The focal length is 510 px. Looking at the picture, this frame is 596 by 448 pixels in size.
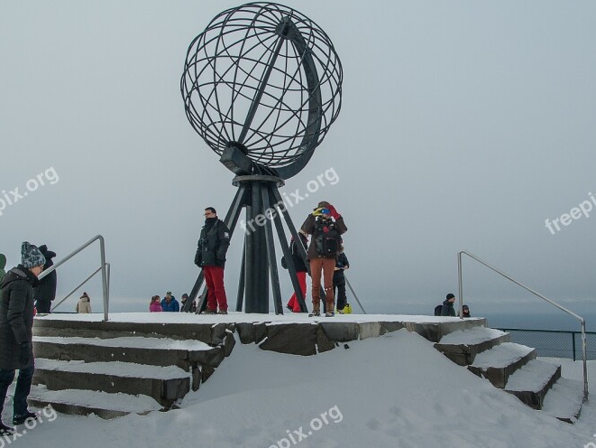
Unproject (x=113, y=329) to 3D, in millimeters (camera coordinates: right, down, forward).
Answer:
(-2048, 1166, 5666)

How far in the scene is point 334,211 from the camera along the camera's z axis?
7069mm

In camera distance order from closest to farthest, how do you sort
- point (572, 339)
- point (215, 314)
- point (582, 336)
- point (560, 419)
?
point (560, 419), point (582, 336), point (215, 314), point (572, 339)

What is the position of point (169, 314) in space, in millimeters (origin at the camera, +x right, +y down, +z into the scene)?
(-1826, 1286, 7220)

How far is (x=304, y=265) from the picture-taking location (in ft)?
28.3

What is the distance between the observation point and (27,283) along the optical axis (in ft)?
14.8

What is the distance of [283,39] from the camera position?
810cm

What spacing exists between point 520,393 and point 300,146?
5.31m

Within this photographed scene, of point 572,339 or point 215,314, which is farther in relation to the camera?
point 572,339

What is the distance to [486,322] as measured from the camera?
7.84 metres

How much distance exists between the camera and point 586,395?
6117 mm

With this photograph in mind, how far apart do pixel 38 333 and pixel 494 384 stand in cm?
535

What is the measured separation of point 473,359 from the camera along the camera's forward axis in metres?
5.45

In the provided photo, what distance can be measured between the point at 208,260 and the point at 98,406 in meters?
2.99

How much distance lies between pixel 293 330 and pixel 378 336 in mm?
980

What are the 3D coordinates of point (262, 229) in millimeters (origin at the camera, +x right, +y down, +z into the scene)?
(-565, 95, 8188)

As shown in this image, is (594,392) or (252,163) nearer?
(594,392)

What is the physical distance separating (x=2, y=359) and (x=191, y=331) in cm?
166

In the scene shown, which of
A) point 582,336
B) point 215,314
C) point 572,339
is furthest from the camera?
point 572,339

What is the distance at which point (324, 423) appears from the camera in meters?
4.22

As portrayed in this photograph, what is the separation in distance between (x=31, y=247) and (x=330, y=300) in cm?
365

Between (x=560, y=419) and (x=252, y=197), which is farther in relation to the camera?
(x=252, y=197)

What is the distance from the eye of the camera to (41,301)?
7.87 meters
